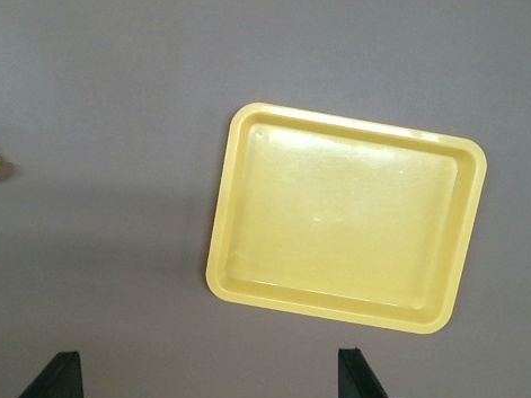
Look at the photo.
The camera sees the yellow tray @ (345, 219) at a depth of 59.1 cm.
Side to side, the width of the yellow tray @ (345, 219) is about 32.7 cm.
